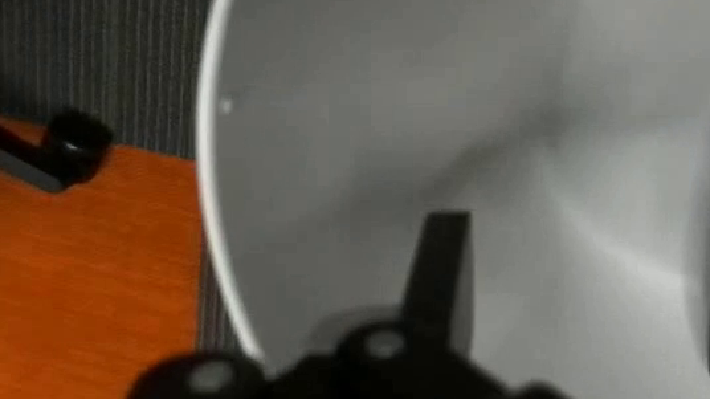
### Quick one: depth of point (507, 272), in m?
around 0.196 meters

### Quick one: depth of point (476, 349), in m?
around 0.191 meters

### Quick one: depth of point (702, 362), in m?
around 0.198 meters

### Quick one: depth of point (374, 343), in m?
around 0.117 meters

### Quick one: depth of point (445, 202), in m?
around 0.189 meters

